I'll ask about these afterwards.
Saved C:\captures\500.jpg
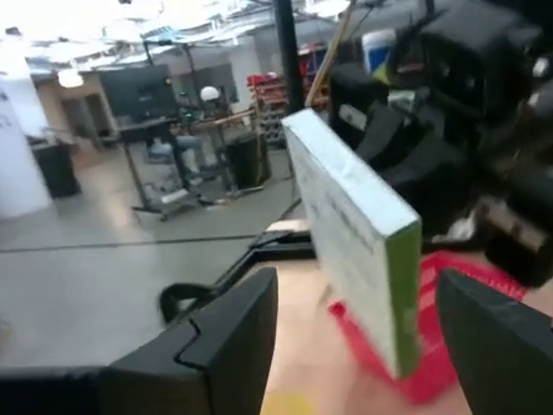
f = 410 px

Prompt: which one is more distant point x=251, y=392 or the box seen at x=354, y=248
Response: Looks like the box seen at x=354, y=248.

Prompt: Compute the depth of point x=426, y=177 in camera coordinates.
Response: 21.1 cm or so.

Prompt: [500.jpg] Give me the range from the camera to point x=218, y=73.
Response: 453.1 cm from the camera.

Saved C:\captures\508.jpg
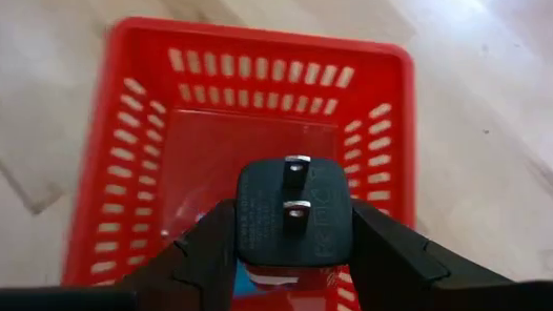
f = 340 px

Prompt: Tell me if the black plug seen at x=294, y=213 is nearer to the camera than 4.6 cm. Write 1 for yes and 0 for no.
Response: 0

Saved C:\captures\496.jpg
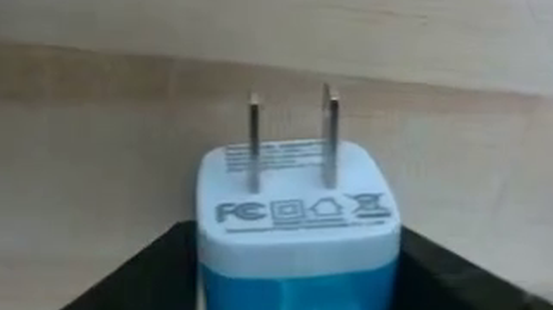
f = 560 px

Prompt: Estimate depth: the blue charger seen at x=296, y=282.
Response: It's about 8.8 cm away.

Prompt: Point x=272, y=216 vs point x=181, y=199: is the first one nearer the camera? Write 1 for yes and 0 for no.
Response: 1

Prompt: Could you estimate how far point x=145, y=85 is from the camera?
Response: It's about 10.1 cm away.

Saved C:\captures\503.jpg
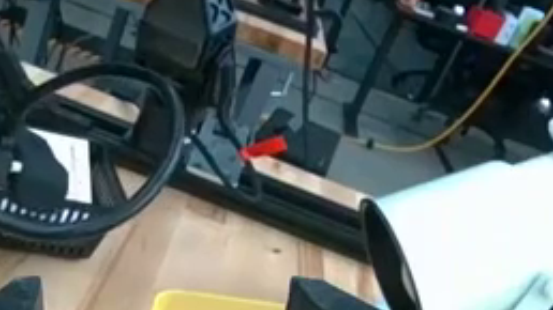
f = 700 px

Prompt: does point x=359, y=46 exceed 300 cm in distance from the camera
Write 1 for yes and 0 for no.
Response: 1

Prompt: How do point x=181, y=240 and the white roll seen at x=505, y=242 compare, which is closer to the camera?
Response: That would be the white roll seen at x=505, y=242.

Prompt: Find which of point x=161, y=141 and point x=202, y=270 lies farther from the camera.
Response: Farther: point x=161, y=141

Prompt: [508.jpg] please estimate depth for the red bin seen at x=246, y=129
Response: It's roughly 17.6 cm from the lens.

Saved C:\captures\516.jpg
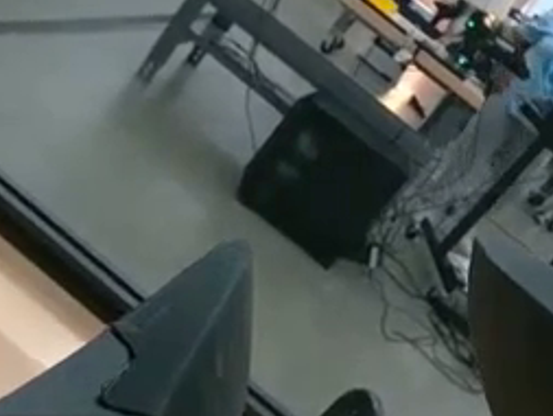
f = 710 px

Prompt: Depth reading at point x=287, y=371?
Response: About 214.7 cm from the camera.

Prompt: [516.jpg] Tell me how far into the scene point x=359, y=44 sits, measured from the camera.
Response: 381.0 cm, roughly.

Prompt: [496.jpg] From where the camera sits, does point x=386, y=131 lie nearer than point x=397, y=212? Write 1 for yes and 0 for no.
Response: 0

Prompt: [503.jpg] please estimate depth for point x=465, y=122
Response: 462.4 cm, roughly.

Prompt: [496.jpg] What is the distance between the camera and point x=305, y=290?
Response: 8.8 cm.

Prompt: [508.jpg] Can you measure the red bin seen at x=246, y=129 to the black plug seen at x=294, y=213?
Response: Somewhere around 9.4 cm.

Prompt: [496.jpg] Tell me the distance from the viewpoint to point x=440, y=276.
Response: Point x=440, y=276 sits about 8.3 cm away.

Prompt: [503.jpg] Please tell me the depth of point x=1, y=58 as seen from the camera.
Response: 61.8 cm from the camera.

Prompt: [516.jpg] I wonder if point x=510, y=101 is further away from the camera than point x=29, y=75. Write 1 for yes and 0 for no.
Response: 1

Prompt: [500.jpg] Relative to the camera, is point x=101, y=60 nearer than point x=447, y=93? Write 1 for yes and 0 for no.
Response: 0

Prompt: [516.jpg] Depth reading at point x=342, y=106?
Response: That's 268.1 cm.

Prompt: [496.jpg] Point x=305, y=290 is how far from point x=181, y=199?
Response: About 3.7 cm apart.

